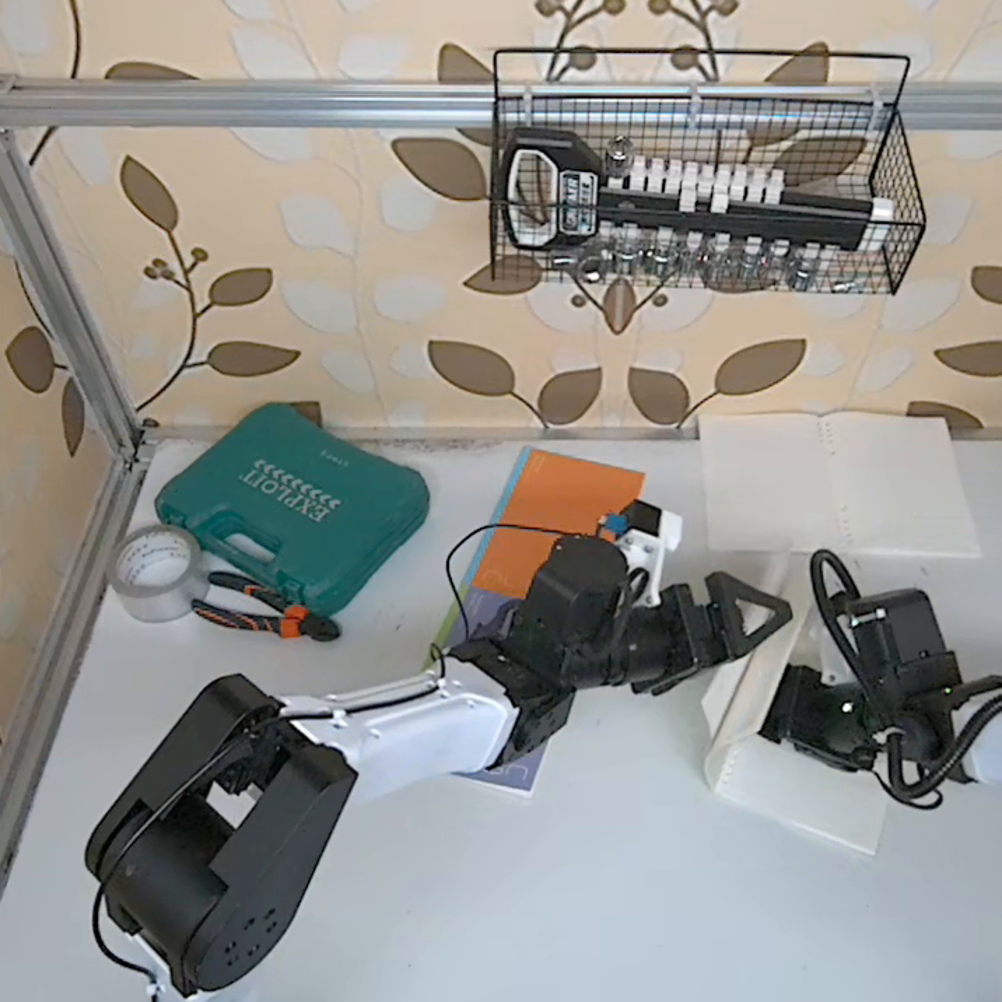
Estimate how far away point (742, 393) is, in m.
1.226
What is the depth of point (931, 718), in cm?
70.7
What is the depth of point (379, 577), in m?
1.097
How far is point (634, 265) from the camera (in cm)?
91.1
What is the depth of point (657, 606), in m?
0.792
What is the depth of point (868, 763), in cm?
89.4
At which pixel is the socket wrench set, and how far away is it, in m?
(613, 217), 0.873 m
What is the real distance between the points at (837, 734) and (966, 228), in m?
0.552
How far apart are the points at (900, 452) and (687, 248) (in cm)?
45.1
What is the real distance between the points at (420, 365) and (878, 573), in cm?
56.2
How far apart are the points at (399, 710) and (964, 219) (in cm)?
79.8
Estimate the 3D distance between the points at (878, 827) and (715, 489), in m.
0.436
